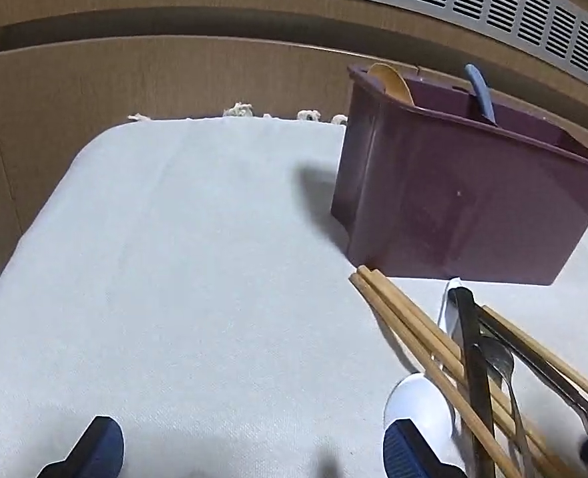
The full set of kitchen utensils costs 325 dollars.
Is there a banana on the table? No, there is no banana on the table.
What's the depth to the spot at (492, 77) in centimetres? 37.5 centimeters
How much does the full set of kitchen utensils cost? 325 dollars
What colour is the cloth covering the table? The cloth covering the table is white.
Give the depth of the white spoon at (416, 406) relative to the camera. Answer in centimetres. 17.3 centimeters
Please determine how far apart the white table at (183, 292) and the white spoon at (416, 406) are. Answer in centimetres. 13.0 centimeters
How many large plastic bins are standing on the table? Just one
